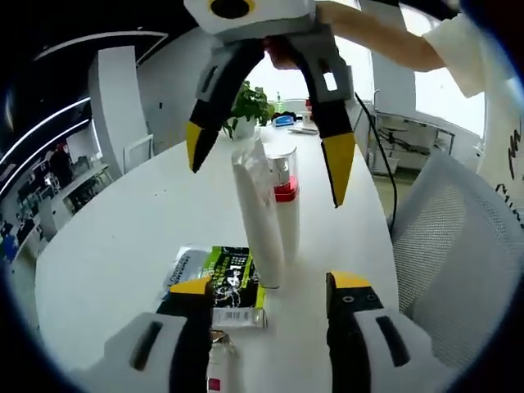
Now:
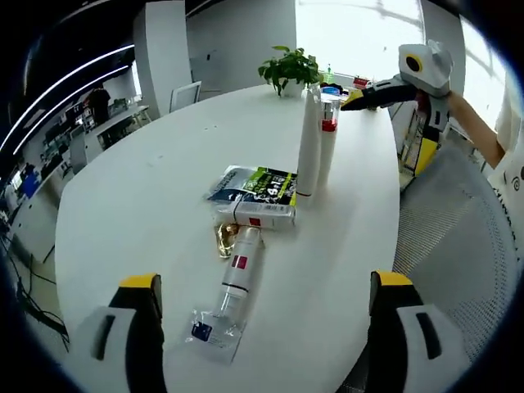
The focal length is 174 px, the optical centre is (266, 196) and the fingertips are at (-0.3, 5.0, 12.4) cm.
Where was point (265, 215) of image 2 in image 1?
[228, 327]
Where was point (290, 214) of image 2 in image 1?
[257, 319]
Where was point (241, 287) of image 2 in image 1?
out of view
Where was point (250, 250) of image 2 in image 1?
[220, 371]
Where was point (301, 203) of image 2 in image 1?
[271, 293]
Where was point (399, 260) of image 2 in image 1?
[400, 307]
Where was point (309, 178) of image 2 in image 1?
[272, 272]
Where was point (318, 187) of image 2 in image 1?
[288, 267]
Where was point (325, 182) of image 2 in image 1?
[296, 255]
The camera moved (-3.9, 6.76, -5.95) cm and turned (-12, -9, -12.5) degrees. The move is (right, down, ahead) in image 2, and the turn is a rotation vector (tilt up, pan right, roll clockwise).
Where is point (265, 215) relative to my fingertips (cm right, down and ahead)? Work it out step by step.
Match in image 1: (228, 327)
Lens distortion: too large to triangulate
Estimated depth ≈ 22.6 cm
Right of the camera = (x - centre x) * depth / focal length = (265 - 266) * 22.6 / 174 = -0.1 cm
Down from the camera = (y - centre y) * depth / focal length = (215 - 196) * 22.6 / 174 = 2.5 cm
Offset = (right, down, depth) - fingertips = (-0.1, 2.5, 22.6) - (-0.3, 5.0, 12.4) = (0.2, -2.5, 10.2) cm
Between the fingers? no
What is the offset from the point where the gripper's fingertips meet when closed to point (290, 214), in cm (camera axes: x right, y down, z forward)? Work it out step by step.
Match in image 1: (257, 319)
Lens distortion: too large to triangulate
Estimated depth ≈ 22.2 cm
Right of the camera = (x - centre x) * depth / focal length = (290 - 266) * 22.2 / 174 = 3.1 cm
Down from the camera = (y - centre y) * depth / focal length = (214 - 196) * 22.2 / 174 = 2.3 cm
Offset = (right, down, depth) - fingertips = (3.1, 2.3, 22.2) - (-0.3, 5.0, 12.4) = (3.4, -2.7, 9.8) cm
Between the fingers? no
